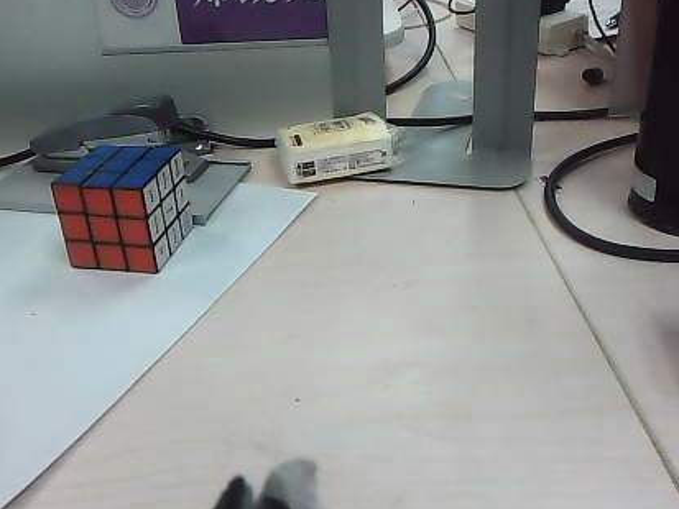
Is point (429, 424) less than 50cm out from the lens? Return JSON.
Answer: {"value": true}
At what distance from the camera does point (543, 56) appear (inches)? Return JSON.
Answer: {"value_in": 29.9}
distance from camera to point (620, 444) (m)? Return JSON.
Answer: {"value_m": 0.314}
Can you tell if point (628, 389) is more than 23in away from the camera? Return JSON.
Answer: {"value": false}
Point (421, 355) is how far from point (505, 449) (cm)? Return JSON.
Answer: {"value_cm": 6.7}
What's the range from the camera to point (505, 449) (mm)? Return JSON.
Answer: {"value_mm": 314}
